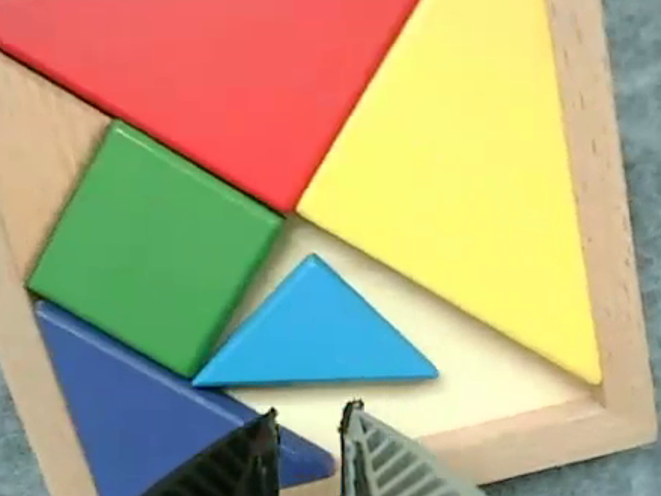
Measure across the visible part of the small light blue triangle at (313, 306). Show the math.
Physical size ~ 2.5 cm
Edges: (311, 255), (316, 383)
Apparent size = sqrt((316 - 311)**2 + (383 - 255)**2) = 128 px
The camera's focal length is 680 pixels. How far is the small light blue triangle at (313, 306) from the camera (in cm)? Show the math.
Depth = focal length * physical size / apparent size = 680 * 2.5 / 128 = 13.3 cm
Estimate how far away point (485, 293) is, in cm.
12.6
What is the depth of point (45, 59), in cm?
11.8
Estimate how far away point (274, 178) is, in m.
0.121
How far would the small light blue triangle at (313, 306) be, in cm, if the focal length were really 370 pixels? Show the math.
Depth = focal length * physical size / apparent size = 370 * 2.5 / 128 = 7.2 cm
